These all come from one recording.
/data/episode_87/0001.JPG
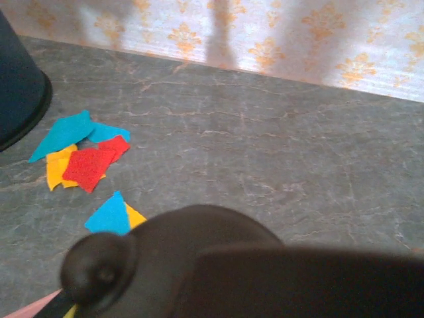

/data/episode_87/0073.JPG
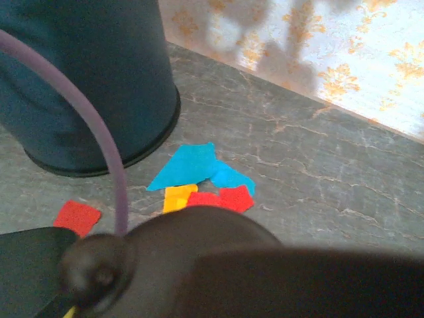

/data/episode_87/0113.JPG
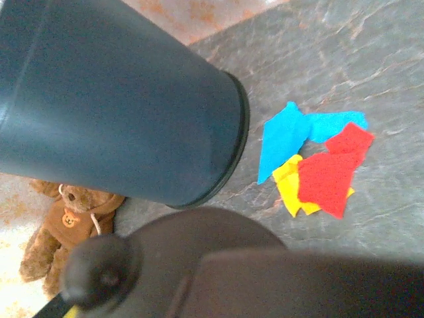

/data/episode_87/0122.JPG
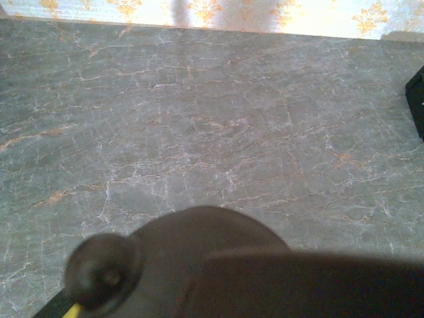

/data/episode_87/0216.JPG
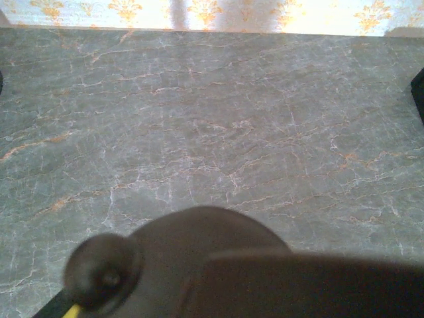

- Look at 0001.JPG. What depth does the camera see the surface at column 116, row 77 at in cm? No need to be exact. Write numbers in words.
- forty-four centimetres
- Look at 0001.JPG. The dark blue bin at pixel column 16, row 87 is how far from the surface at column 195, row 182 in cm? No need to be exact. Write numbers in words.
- twenty-seven centimetres
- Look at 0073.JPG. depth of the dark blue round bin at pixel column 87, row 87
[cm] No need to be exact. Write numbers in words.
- twenty-four centimetres
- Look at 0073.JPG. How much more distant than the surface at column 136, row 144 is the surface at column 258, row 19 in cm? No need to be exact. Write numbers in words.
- six centimetres
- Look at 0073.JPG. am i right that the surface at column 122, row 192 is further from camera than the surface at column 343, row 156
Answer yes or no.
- no
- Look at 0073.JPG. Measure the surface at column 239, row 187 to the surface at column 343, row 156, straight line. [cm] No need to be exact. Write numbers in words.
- fifteen centimetres
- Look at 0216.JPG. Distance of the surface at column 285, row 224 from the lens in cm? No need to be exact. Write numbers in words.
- twenty-nine centimetres
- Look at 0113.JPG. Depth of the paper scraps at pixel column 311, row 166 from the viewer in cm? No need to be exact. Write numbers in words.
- twenty-seven centimetres
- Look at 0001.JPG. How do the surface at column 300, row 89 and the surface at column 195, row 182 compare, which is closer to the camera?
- the surface at column 195, row 182
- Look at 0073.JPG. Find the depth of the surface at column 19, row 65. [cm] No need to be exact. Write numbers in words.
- twenty centimetres
